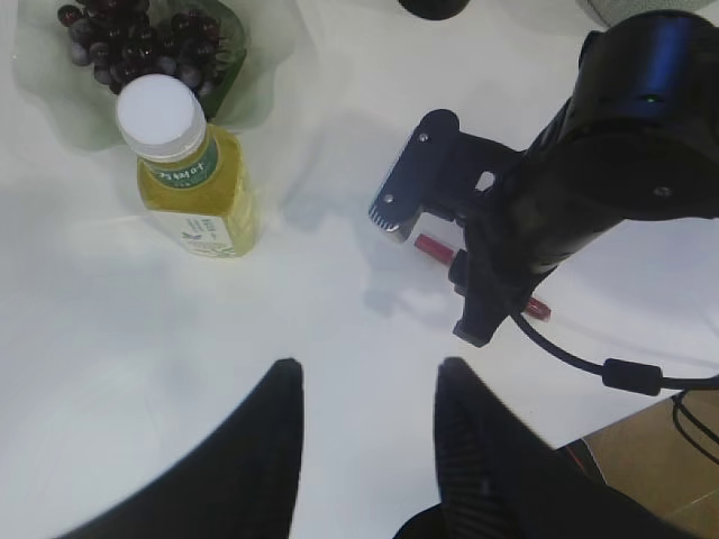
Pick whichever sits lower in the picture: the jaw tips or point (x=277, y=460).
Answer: Point (x=277, y=460).
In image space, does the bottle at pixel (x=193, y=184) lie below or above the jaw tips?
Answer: Above.
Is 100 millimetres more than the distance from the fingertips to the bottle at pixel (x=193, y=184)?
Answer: No.
